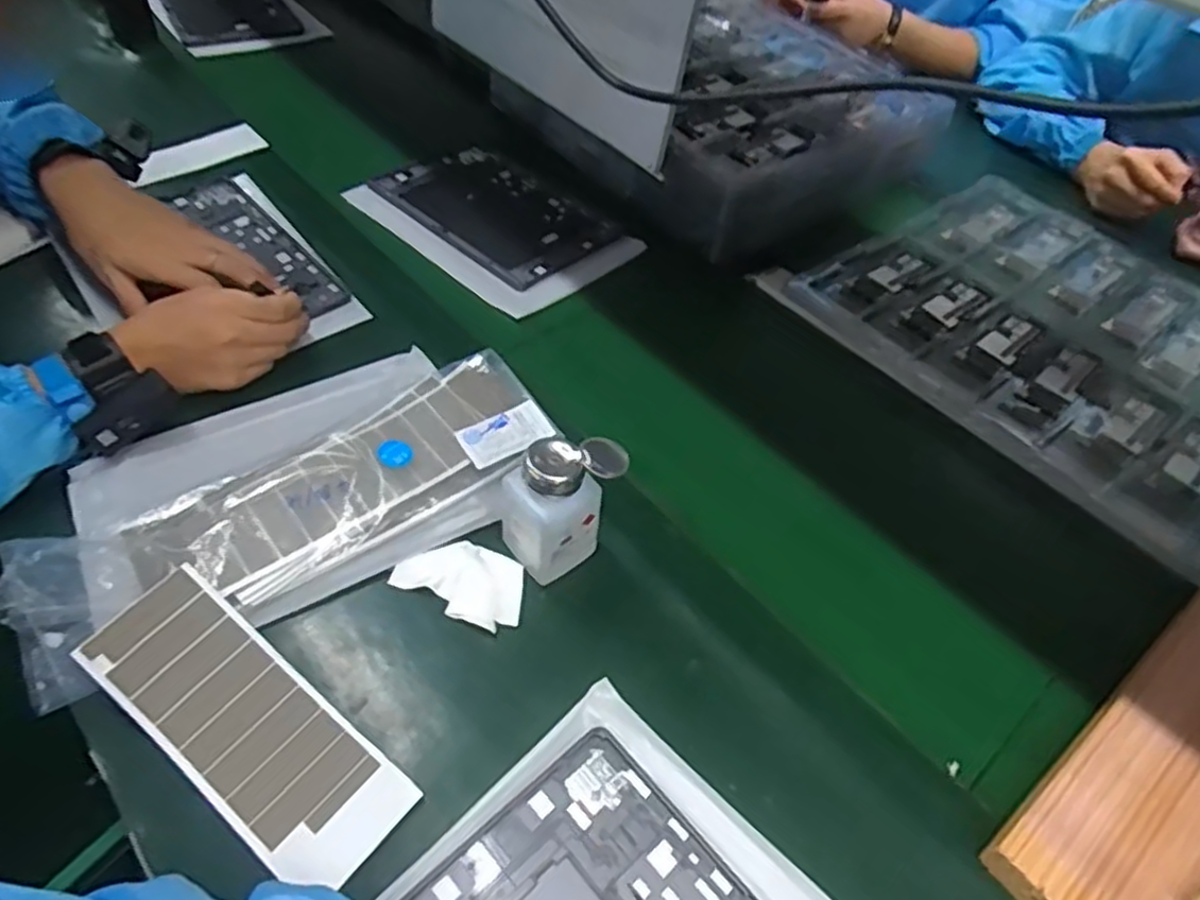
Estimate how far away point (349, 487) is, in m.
0.550
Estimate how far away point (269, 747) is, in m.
0.436
